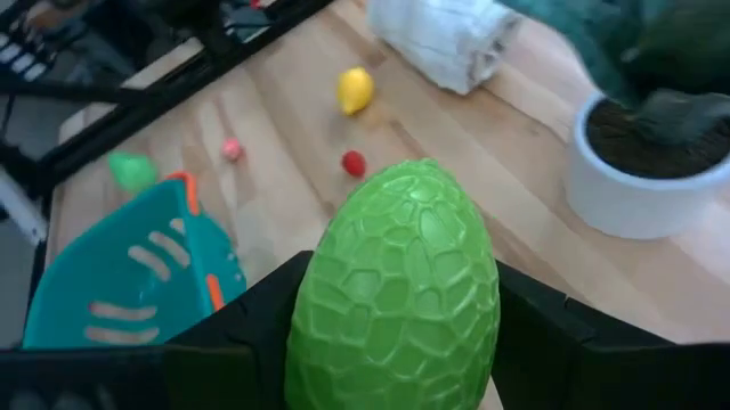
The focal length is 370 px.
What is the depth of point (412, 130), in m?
0.402
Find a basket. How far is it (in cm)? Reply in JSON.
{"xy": [145, 275], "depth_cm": 40.2}
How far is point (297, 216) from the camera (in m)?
0.395
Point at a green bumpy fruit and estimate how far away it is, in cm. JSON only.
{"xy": [396, 318], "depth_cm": 6.7}
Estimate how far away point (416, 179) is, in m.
0.084
